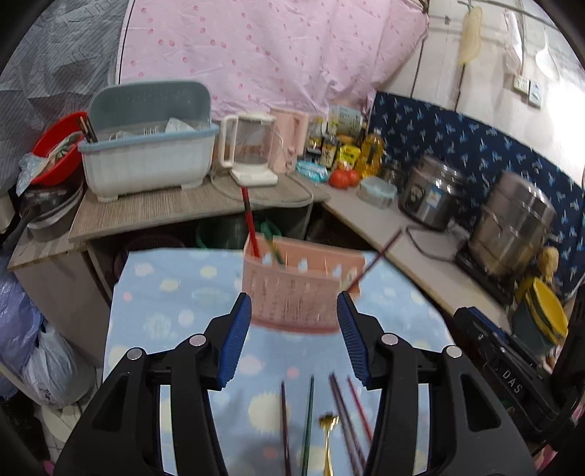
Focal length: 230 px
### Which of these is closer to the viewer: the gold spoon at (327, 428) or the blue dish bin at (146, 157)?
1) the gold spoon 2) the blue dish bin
1

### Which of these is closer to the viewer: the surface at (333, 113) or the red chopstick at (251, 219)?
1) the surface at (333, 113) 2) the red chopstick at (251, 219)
2

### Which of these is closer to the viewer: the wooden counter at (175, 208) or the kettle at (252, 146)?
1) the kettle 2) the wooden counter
2

